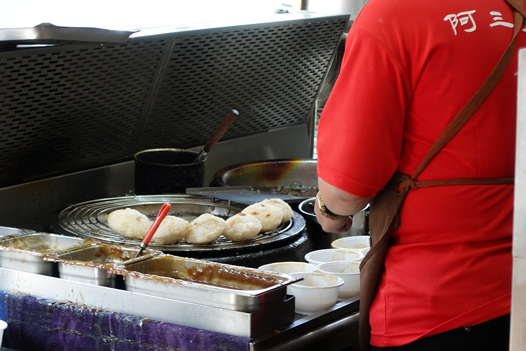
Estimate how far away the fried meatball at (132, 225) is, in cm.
425.0
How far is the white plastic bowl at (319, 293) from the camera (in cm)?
352.3
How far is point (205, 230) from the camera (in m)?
4.18
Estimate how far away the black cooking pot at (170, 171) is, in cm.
556.2
